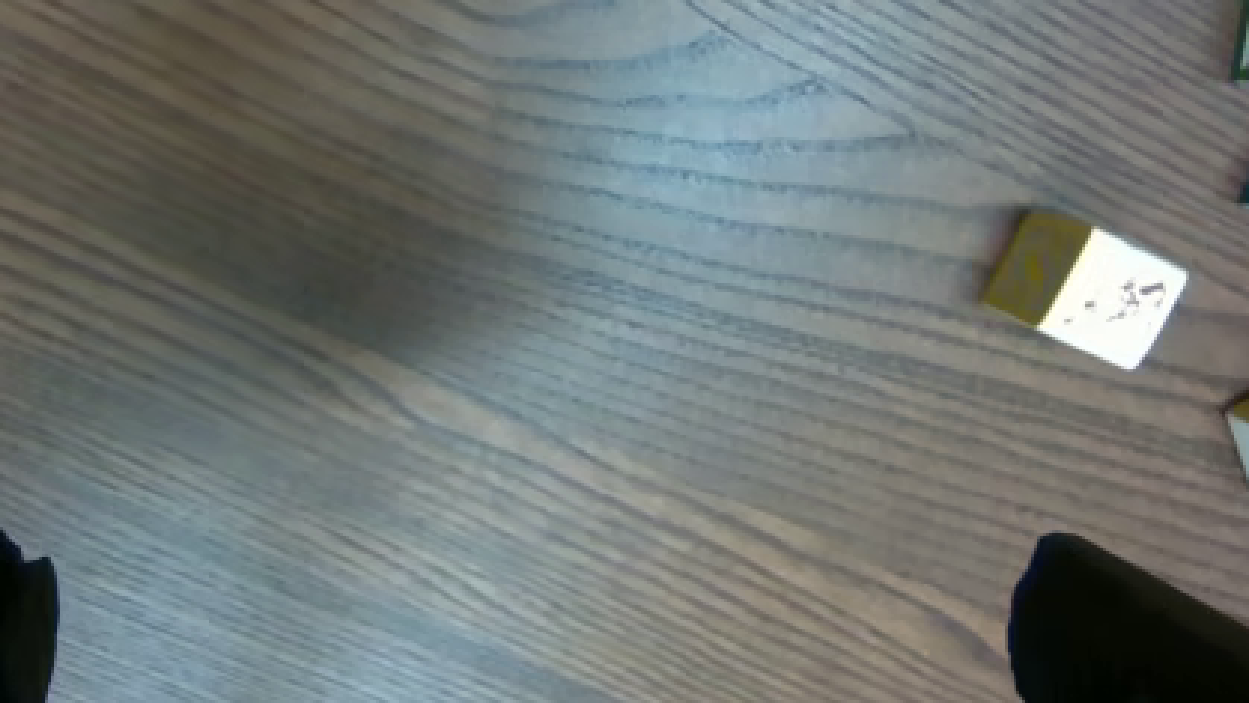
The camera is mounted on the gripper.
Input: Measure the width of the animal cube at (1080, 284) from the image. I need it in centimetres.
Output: 2.9 cm
